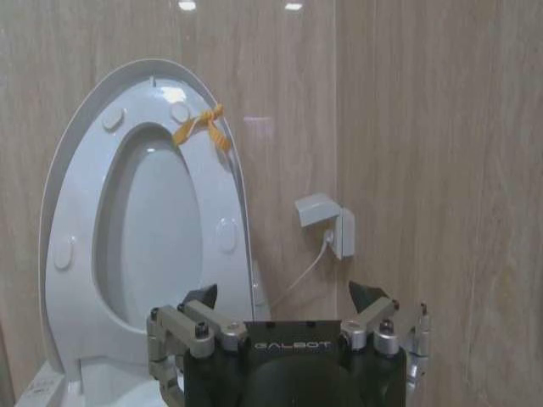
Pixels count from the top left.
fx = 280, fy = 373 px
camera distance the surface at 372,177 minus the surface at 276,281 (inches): -10.4
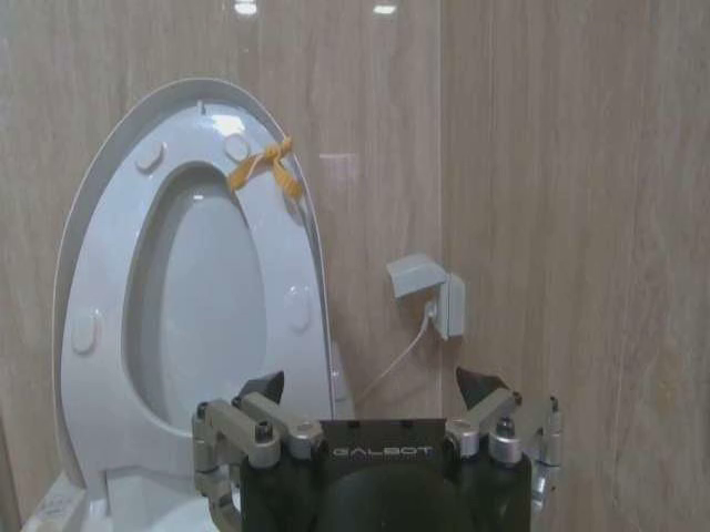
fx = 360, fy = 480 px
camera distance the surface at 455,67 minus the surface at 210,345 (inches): 7.0
